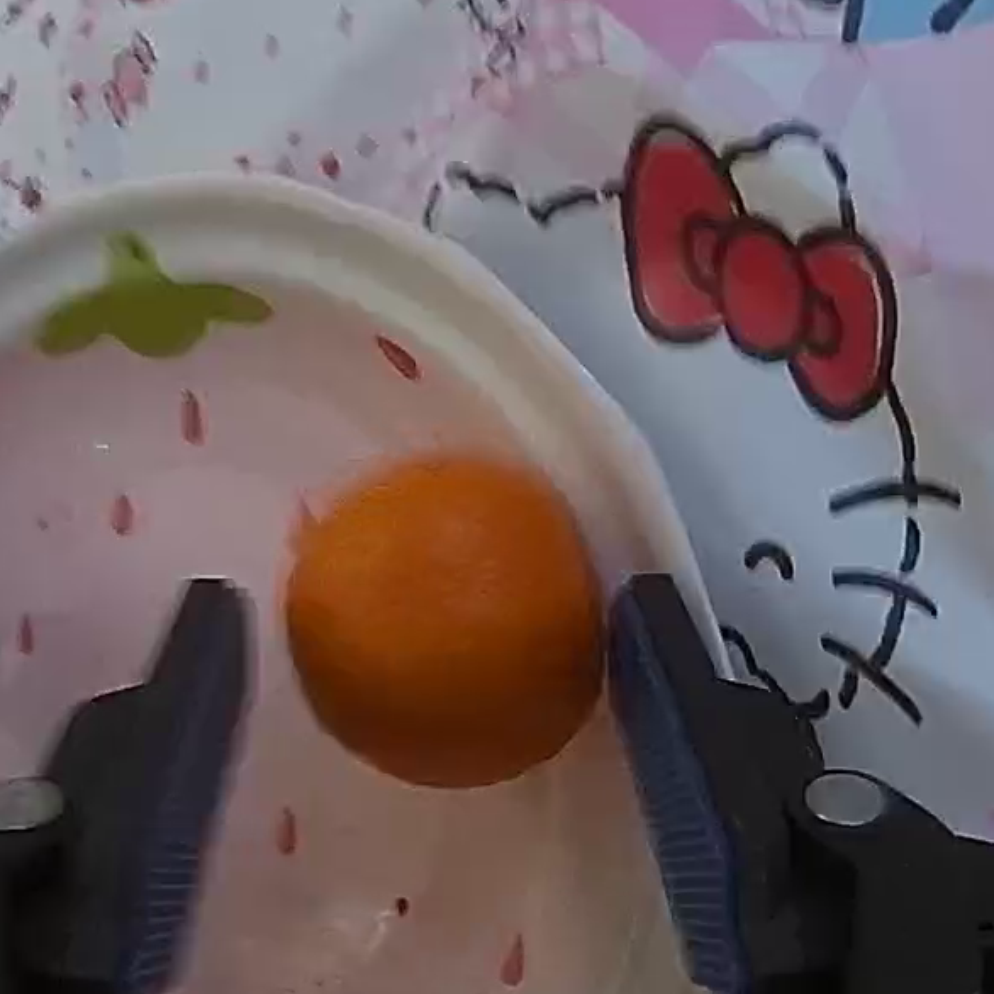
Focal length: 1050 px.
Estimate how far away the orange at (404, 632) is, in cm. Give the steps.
True size ~ 3.2 cm
Edges: (296, 660), (595, 585)
Size in the image = sqrt((595 - 296)**2 + (660 - 585)**2) = 308 px
Distance from the camera = focal length * true size / size in the image = 1050 * 3.2 / 308 = 10.9 cm
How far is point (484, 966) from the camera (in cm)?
14.1
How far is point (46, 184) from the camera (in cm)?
20.3
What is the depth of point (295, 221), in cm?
16.5
